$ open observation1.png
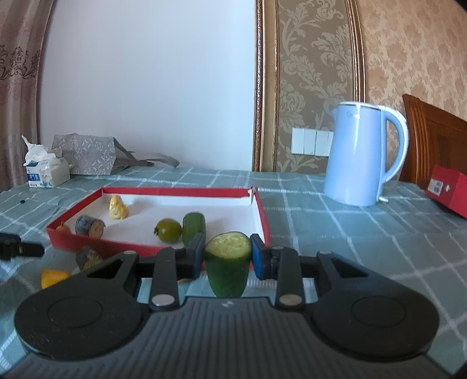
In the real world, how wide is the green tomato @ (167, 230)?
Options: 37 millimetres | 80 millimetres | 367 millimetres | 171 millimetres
37 millimetres

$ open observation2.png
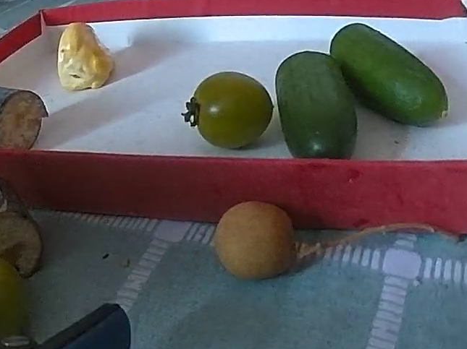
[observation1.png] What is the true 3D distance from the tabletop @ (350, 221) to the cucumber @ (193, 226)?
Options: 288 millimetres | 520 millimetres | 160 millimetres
288 millimetres

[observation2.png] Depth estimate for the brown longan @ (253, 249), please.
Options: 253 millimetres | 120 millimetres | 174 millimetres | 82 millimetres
174 millimetres

